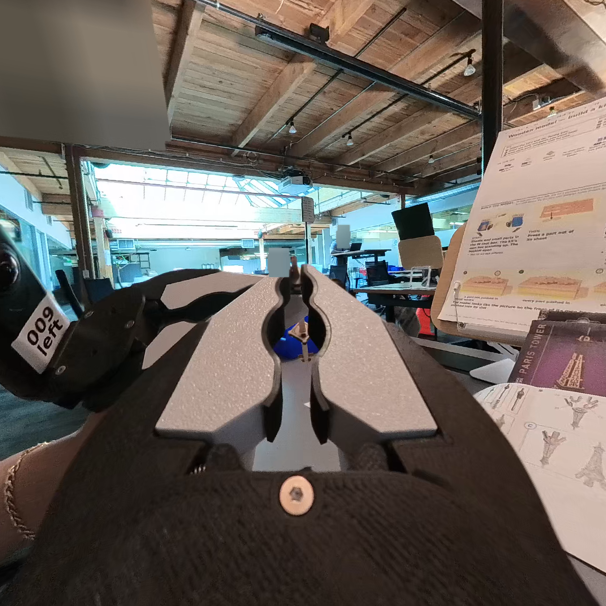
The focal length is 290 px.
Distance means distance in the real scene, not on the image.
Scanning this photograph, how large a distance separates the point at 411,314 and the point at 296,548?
10.336ft

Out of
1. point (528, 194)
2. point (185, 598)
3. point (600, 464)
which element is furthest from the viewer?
point (528, 194)

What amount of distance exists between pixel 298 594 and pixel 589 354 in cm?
43.7

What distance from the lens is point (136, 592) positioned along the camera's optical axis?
0.134 feet

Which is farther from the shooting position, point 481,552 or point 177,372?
point 177,372

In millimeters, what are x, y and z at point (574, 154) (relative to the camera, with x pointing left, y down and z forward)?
(-441, -245, 476)

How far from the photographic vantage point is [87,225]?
4.280m

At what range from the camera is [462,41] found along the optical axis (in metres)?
2.930

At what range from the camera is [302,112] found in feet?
14.741

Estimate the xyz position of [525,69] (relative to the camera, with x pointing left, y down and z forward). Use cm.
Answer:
(-270.7, -286.4, 350.8)

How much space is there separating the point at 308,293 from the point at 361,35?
422.0 centimetres

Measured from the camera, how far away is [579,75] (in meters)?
2.631

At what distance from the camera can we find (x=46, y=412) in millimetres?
2176

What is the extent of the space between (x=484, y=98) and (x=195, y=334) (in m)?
1.102

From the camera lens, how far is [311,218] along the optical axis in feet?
12.701

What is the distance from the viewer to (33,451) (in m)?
0.222

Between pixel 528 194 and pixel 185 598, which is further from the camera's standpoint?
pixel 528 194

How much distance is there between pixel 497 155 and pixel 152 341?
0.719 m

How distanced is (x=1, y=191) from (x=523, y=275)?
6844 mm

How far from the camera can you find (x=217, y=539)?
0.150ft

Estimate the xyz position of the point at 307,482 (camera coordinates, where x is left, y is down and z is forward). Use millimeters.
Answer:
(-1, 32, 53)

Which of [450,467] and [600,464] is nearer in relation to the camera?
[450,467]

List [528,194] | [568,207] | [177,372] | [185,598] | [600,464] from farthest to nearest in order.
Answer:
[528,194] > [568,207] > [600,464] > [177,372] > [185,598]
